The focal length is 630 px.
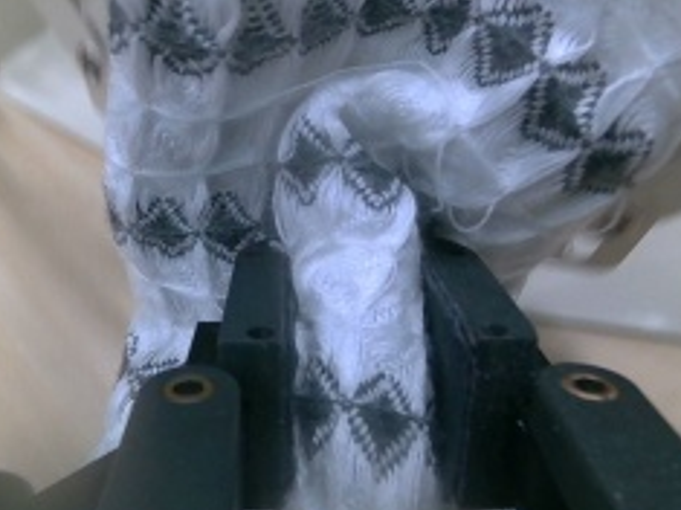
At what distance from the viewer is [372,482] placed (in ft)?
0.25

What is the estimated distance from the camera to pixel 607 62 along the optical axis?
0.08 metres

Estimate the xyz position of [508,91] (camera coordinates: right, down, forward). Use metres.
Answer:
(0.022, -0.022, 0.086)

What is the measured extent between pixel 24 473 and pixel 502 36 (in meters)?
0.14

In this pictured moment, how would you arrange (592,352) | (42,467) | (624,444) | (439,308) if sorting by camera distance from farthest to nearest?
(592,352), (42,467), (439,308), (624,444)

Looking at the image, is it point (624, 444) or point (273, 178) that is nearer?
point (624, 444)

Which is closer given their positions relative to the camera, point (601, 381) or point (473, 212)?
point (601, 381)

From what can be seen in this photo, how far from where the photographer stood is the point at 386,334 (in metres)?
0.08

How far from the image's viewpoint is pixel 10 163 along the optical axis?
0.622ft

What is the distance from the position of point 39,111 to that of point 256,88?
141 mm

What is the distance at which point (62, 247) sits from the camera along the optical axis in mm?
175

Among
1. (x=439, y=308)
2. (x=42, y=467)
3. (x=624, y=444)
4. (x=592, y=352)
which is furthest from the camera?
(x=592, y=352)

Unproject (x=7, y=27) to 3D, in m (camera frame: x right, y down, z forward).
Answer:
(-0.103, -0.070, 0.186)

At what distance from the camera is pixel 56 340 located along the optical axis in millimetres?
160

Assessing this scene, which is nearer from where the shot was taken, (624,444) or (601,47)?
(624,444)

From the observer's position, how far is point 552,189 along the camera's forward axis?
0.09m

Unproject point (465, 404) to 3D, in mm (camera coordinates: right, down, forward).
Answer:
(15, 18, 76)

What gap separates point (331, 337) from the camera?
8.3 centimetres

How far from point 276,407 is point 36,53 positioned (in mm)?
195

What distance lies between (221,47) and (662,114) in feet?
0.19

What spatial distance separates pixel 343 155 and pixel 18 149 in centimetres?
14.6

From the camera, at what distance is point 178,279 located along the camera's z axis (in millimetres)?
102

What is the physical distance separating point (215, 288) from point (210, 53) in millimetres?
37
